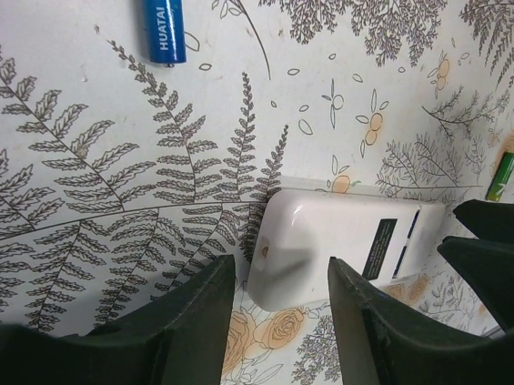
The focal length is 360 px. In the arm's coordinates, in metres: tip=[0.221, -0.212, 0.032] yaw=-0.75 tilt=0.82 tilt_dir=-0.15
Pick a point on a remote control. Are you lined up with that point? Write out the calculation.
Remote control: pixel (337, 240)
Spot straight below the gripper: (280, 264)
Offset right in the image ≈ 0.032 m
Offset up in the image ≈ 0.002 m
Image right, in the arm's axes = (cos(yaw), sin(yaw)) = (cos(-0.75), sin(-0.75)) = (0.732, -0.682)
Image up, in the arm's axes = (-sin(yaw), cos(yaw)) = (0.682, 0.732)
Move = offset right * image right + offset up * image up = 0.032 * (0.732, -0.682) + 0.002 * (0.682, 0.732) = (0.025, -0.020) m
Target = tip + move = (0.221, -0.212) + (0.025, -0.020) = (0.246, -0.232) m
Length of the move = sqrt(0.025^2 + (-0.020)^2) = 0.032 m
Lined up (within 0.02 m)? 0.032 >= 0.02, so no
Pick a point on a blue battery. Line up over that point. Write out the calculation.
Blue battery: pixel (166, 32)
Spot straight below the gripper: (280, 264)
Offset right in the image ≈ -0.035 m
Offset up in the image ≈ 0.086 m
Image right, in the arm's axes = (cos(yaw), sin(yaw)) = (cos(-0.75), sin(-0.75)) = (0.732, -0.682)
Image up, in the arm's axes = (-sin(yaw), cos(yaw)) = (0.682, 0.732)
Move = offset right * image right + offset up * image up = -0.035 * (0.732, -0.682) + 0.086 * (0.682, 0.732) = (0.033, 0.087) m
Target = tip + move = (0.221, -0.212) + (0.033, 0.087) = (0.254, -0.125) m
Length of the move = sqrt(0.033^2 + 0.087^2) = 0.093 m
Lined up before the move (within 0.02 m)? 0.093 >= 0.02, so no
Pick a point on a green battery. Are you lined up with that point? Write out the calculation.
Green battery: pixel (501, 176)
Spot straight below the gripper: (280, 264)
Offset right in the image ≈ 0.251 m
Offset up in the image ≈ -0.015 m (measured parallel to the ground, though from here the point appears above the landing spot)
Image right, in the arm's axes = (cos(yaw), sin(yaw)) = (cos(-0.75), sin(-0.75)) = (0.732, -0.682)
Image up, in the arm's axes = (-sin(yaw), cos(yaw)) = (0.682, 0.732)
Move = offset right * image right + offset up * image up = 0.251 * (0.732, -0.682) + (-0.015) * (0.682, 0.732) = (0.174, -0.182) m
Target = tip + move = (0.221, -0.212) + (0.174, -0.182) = (0.395, -0.394) m
Length of the move = sqrt(0.174^2 + (-0.182)^2) = 0.252 m
Lined up (within 0.02 m)? 0.252 >= 0.02, so no
